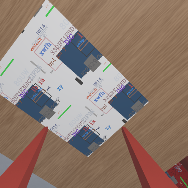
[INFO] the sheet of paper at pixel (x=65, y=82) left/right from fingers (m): left 0.042
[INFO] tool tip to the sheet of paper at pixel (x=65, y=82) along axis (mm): 181
